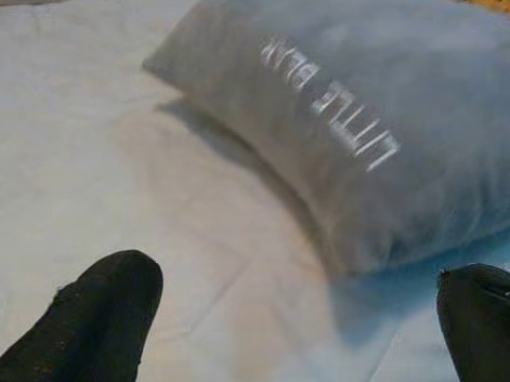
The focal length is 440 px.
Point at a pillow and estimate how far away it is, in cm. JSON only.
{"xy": [390, 104], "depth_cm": 27.0}
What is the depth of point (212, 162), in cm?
45.5
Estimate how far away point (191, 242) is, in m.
0.368
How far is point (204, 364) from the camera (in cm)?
29.5
